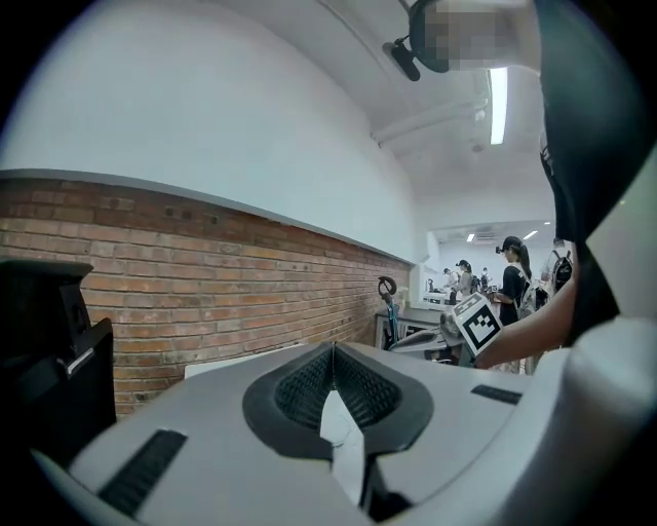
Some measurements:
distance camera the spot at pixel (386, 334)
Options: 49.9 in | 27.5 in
49.9 in
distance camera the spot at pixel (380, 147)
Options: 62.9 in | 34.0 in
62.9 in
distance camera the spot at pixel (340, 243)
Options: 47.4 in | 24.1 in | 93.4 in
47.4 in
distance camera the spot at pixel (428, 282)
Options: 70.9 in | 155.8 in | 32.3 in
155.8 in
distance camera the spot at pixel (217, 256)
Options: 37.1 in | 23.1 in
23.1 in
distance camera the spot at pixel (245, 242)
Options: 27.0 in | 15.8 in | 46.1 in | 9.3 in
27.0 in
